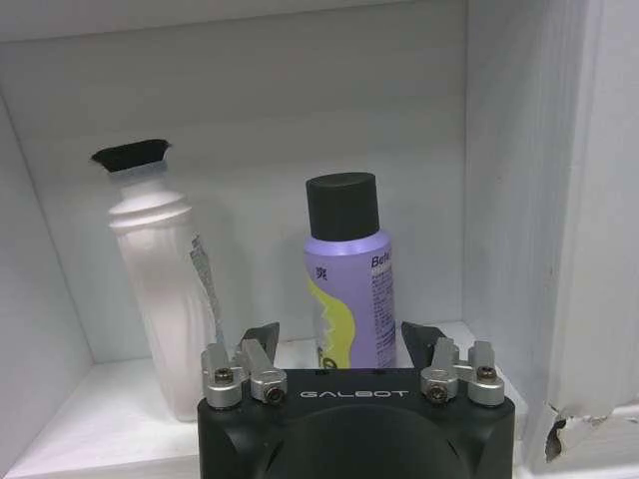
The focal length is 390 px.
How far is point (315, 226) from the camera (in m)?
0.186
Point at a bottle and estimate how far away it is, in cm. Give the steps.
Pixel: (346, 249)
Opposite edges: (307, 273), (390, 268)
Apparent size = sqrt((390 - 307)^2 + (273 - 268)^2) = 83 px
Real size: about 4.0 cm
Distance from the camera = focal length * real size / apparent size = 390 * 4.0 / 83 = 18.8 cm
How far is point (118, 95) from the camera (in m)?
0.220
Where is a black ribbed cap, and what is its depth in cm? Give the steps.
Pixel: (342, 199)
Opposite edges: (308, 210), (377, 203)
Apparent size = sqrt((377 - 308)^2 + (210 - 203)^2) = 69 px
Real size: about 3.2 cm
Distance from the camera = focal length * real size / apparent size = 390 * 3.2 / 69 = 18.1 cm
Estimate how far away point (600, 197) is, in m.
0.138
